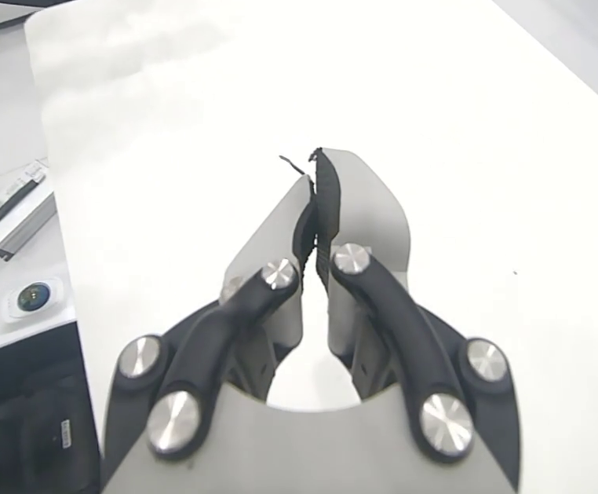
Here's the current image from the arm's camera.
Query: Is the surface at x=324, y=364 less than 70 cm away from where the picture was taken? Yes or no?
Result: Yes.
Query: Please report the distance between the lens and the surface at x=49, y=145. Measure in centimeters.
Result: The surface at x=49, y=145 sits about 37.9 cm away.
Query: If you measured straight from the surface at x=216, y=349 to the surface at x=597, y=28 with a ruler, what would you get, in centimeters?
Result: It's about 178.1 cm.
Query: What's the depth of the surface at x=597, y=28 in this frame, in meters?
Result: It's about 1.135 m away.
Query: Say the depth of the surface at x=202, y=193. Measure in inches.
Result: 14.0 in or so.
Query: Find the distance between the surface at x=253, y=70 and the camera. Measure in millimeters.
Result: Maybe 396 mm.
